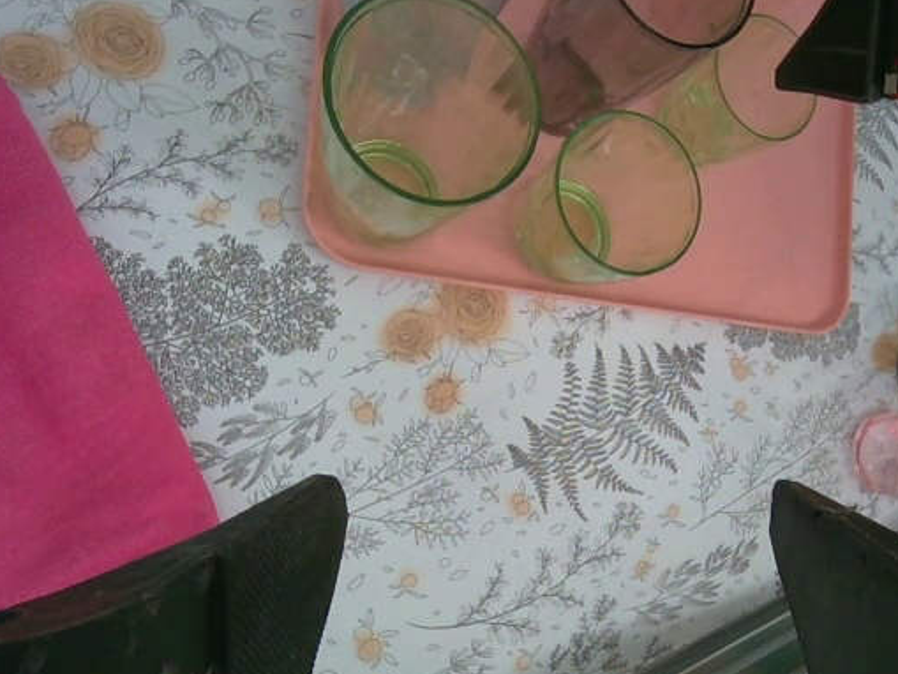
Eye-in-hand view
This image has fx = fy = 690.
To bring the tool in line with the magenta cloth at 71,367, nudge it left.
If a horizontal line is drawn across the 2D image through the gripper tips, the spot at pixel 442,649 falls below it.
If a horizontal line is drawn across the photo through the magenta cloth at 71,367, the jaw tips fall below it.
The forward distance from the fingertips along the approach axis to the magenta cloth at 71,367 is 0.131 meters.
